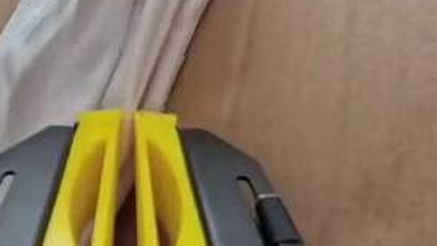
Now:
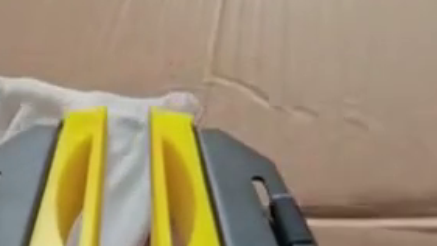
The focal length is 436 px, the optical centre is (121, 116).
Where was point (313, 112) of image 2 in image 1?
out of view
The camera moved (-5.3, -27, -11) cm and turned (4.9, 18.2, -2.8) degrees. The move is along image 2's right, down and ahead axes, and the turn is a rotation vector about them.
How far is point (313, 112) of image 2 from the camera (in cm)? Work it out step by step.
In image 1: out of view, so can't triangulate
Estimated depth ≈ 50.8 cm
